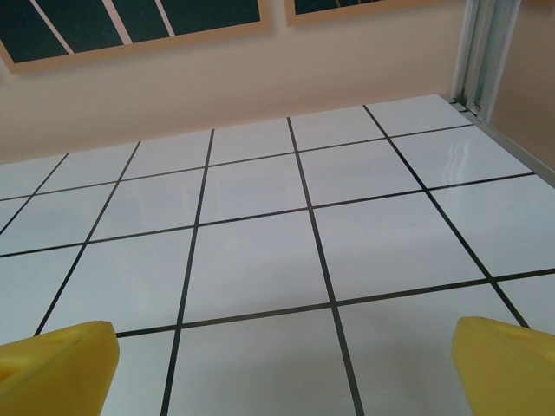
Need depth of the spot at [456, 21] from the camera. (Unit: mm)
approx. 423 mm

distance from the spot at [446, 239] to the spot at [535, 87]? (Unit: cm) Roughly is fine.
approx. 26 cm

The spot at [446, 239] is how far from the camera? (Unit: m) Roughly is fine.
approx. 0.24 m

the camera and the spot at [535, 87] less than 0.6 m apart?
yes

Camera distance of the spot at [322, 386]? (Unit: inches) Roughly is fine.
approx. 7 in

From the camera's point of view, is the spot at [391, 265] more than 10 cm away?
yes

